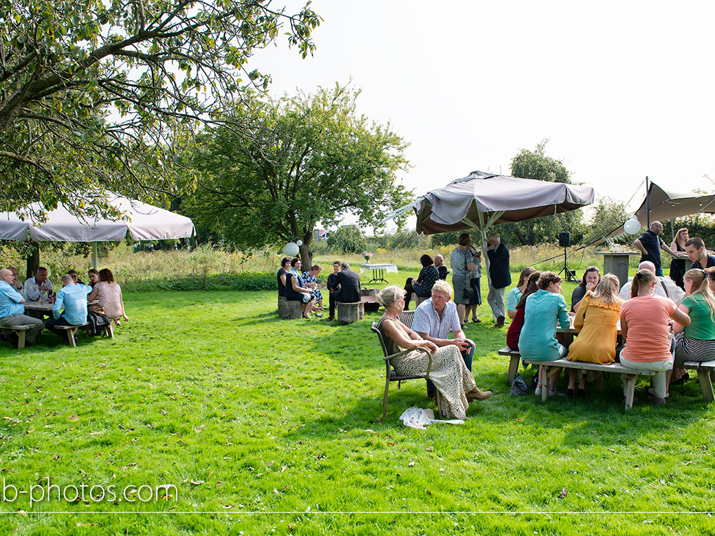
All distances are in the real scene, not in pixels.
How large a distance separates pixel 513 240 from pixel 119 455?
108 ft

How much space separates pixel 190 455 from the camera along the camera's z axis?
400cm

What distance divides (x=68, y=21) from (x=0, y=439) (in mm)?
3712

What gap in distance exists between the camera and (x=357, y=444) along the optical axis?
420 cm

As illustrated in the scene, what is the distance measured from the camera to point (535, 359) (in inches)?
204

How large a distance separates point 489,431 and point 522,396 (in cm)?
117

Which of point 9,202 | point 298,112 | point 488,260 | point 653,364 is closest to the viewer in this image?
point 653,364

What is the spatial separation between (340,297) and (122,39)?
6424 millimetres

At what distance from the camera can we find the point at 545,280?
5255mm

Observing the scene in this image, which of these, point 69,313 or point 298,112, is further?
point 298,112

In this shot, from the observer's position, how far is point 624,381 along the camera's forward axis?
4.91 m

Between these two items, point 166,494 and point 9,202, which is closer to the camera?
point 166,494

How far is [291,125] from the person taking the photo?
1755 cm

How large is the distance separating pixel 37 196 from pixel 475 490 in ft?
22.9

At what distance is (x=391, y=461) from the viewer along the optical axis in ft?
12.7

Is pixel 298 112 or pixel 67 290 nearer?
pixel 67 290

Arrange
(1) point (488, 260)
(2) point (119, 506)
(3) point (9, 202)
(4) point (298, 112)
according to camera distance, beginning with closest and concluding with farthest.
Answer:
(2) point (119, 506) → (3) point (9, 202) → (1) point (488, 260) → (4) point (298, 112)

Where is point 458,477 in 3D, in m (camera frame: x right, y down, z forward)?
(0.76, 1.57, 3.58)

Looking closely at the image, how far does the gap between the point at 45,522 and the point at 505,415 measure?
3878 mm

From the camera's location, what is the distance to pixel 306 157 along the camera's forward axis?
19532 mm

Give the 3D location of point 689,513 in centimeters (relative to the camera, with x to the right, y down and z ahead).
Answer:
(209, 154, 298)

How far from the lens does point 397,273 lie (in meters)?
23.4

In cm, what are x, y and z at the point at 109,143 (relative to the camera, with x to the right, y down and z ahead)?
(-286, -143, 557)
